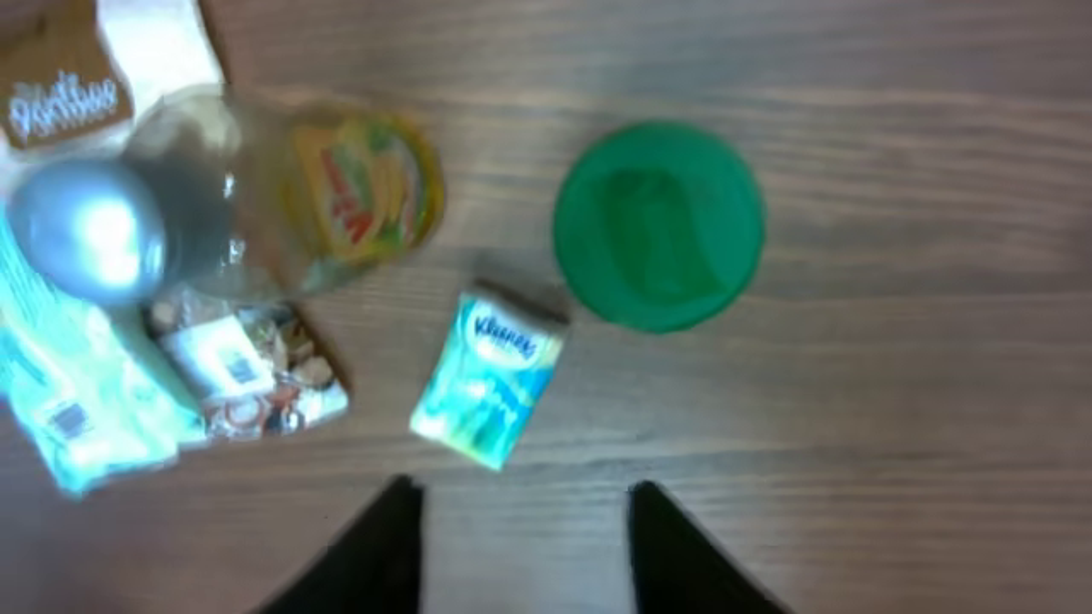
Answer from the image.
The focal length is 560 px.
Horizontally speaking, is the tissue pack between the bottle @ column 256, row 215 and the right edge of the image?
Yes.
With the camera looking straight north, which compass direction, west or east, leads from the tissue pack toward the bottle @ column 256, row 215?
West.
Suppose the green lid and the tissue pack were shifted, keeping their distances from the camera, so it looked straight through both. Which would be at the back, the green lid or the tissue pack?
The tissue pack.
